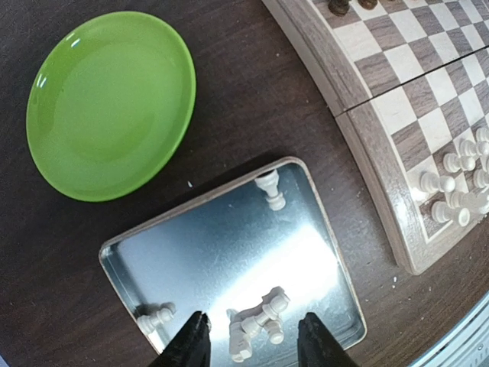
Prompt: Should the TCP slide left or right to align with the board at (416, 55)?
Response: right

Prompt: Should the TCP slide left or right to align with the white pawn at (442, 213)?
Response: right

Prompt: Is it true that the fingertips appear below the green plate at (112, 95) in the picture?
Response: yes

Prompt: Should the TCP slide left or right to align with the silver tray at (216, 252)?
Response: left

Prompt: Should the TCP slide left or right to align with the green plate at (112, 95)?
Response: left

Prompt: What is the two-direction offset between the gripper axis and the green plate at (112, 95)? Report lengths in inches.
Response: 4 inches to the left; 3 inches up

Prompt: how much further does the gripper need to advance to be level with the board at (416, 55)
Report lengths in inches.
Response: 5 inches

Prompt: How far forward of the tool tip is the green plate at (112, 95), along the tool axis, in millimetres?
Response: 121 millimetres

